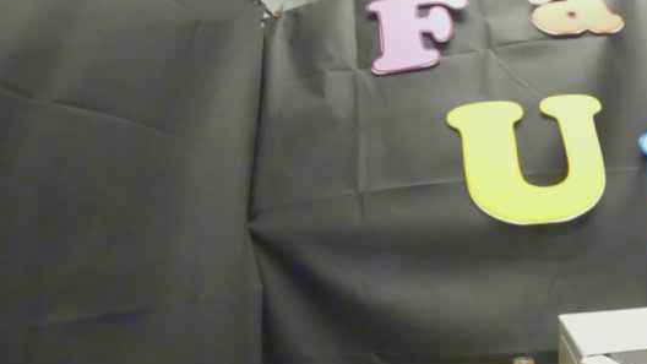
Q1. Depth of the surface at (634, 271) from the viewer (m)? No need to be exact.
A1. It's 0.59 metres away.

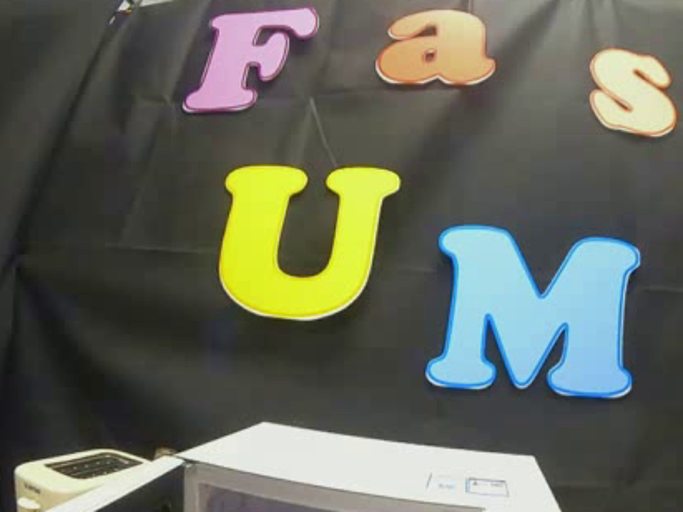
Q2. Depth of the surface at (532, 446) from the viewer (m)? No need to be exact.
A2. It's 0.77 metres away.

